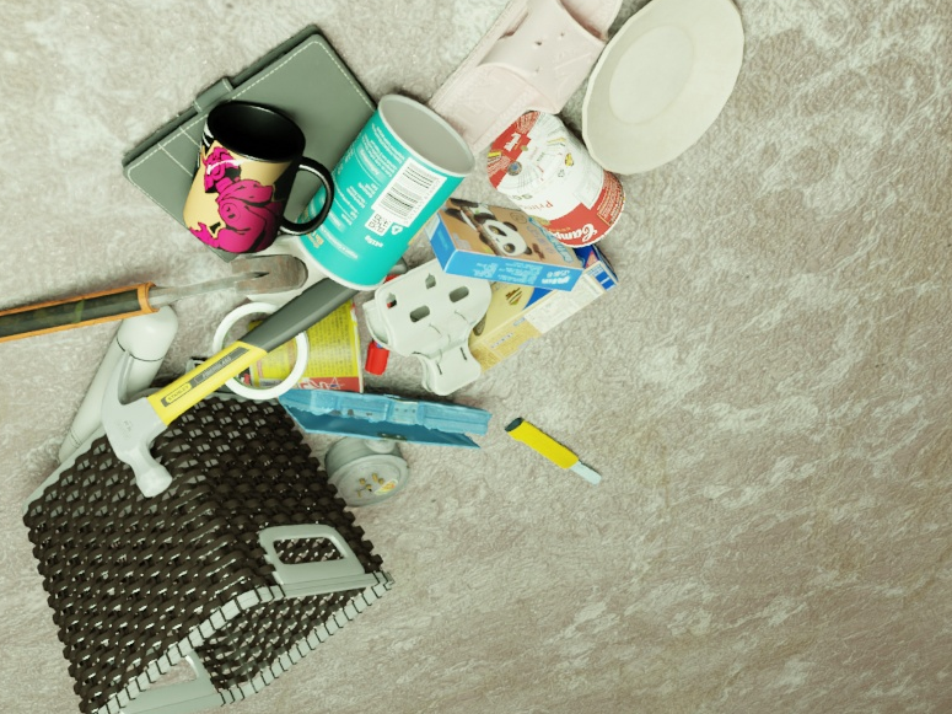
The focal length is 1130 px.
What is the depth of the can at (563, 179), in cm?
108.5
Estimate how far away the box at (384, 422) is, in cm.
126.2
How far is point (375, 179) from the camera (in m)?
0.95
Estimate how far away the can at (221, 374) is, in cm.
118.5
